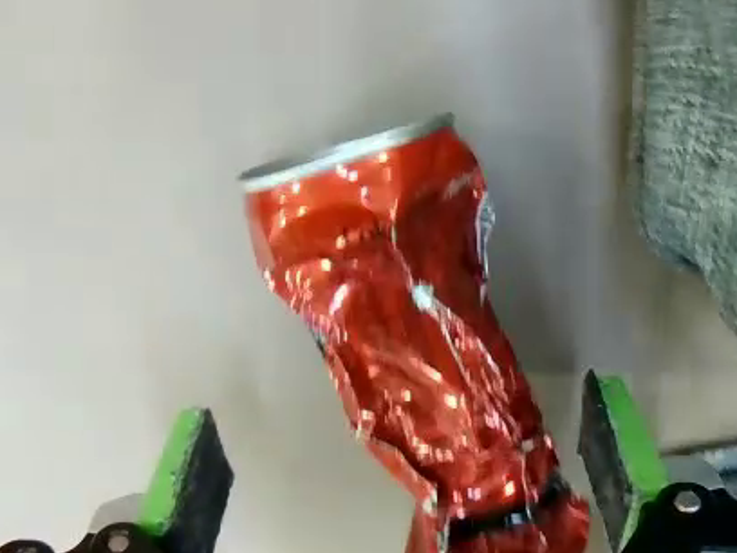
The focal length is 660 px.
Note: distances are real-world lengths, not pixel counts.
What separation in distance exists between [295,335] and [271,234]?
0.063m

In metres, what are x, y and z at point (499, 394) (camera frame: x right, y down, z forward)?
(0.029, 0.027, 0.143)

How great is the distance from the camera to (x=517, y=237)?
0.571 feet

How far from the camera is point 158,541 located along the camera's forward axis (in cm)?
10.1

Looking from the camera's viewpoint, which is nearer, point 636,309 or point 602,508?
point 602,508

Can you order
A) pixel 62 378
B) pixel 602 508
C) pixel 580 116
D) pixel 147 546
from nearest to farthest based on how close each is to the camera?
pixel 147 546 < pixel 602 508 < pixel 580 116 < pixel 62 378

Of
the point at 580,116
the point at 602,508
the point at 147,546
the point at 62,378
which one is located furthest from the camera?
the point at 62,378

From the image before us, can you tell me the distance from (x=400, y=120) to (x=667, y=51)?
71 mm

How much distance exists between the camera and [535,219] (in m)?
0.172

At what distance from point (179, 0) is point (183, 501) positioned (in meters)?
0.129

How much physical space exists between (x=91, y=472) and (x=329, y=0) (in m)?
0.178

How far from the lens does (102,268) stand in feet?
0.626

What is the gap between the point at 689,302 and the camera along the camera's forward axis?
0.571ft

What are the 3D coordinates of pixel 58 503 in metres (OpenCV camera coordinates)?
(-0.119, 0.089, 0.224)

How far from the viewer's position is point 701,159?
11.9 cm

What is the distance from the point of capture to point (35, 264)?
0.193 m

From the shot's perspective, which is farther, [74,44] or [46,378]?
[46,378]

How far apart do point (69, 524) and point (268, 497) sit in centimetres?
8.8

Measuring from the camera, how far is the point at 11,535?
23.5cm

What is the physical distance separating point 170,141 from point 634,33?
13.0 centimetres

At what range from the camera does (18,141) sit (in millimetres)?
182

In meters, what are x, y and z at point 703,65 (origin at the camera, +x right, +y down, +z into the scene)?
(0.066, -0.041, 0.113)

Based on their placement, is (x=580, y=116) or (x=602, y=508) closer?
(x=602, y=508)
